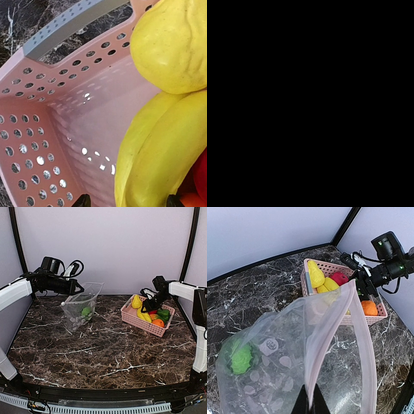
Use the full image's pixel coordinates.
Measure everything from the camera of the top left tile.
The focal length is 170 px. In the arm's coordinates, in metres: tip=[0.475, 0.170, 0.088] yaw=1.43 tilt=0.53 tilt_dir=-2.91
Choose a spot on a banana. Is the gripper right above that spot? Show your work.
Banana: at (167, 145)
Going straight down, the gripper lands at: (128, 202)
Gap right in the picture ≈ 0.022 m
Gap up in the picture ≈ 0.035 m
Picture right, in the arm's axes = (cos(yaw), sin(yaw)) = (cos(1.43), sin(1.43)) = (0.140, 0.990)
Picture up, in the arm's axes = (-sin(yaw), cos(yaw)) = (-0.990, 0.140)
Move = gap right * picture right + gap up * picture up = 0.022 * (0.140, 0.990) + 0.035 * (-0.990, 0.140) = (-0.032, 0.027) m
Target = tip + move = (0.475, 0.170) + (-0.032, 0.027) = (0.443, 0.197) m
Distance to move = sqrt((-0.032)^2 + 0.027^2) = 0.042 m
Lined up (within 0.02 m)? 0.042 >= 0.02, so no
